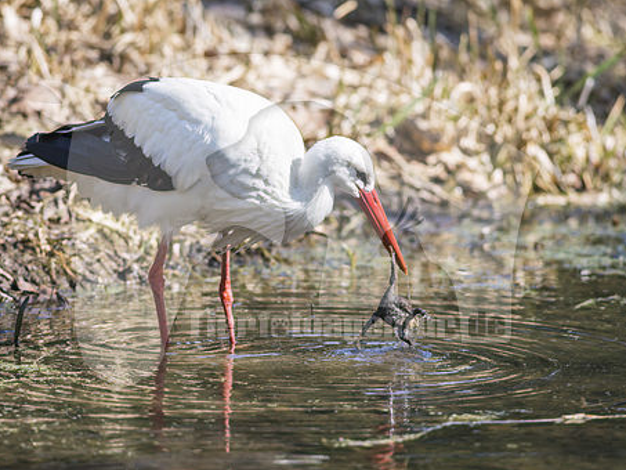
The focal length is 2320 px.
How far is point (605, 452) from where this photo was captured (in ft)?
26.7

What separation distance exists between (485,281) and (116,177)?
340cm

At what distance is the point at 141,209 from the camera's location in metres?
12.6

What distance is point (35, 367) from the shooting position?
10516 millimetres

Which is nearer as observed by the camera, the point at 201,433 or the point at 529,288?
the point at 201,433

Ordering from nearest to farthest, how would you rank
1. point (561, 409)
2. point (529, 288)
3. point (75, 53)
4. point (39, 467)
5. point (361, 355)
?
point (39, 467) → point (561, 409) → point (361, 355) → point (529, 288) → point (75, 53)

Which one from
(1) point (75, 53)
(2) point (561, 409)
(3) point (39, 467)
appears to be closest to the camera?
(3) point (39, 467)

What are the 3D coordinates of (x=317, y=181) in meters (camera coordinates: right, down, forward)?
(0.02, -0.27, 11.63)

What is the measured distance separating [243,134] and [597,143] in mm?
9021

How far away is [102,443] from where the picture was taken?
8.34 metres

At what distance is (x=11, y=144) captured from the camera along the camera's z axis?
657 inches

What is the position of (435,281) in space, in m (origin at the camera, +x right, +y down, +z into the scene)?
(0.80, 0.30, 15.16)

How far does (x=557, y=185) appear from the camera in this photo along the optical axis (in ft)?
65.3

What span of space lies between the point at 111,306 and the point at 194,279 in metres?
1.97

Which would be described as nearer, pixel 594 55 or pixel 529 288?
pixel 529 288

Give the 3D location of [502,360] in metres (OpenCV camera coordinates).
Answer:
(0.89, 0.59, 10.91)

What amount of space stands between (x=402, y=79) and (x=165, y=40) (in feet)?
7.24

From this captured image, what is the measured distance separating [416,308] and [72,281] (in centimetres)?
349

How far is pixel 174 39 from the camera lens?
2034cm

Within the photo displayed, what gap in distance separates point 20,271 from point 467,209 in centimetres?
645

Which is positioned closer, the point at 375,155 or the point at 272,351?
the point at 272,351

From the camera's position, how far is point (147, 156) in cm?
1216

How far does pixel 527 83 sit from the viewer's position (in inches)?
830
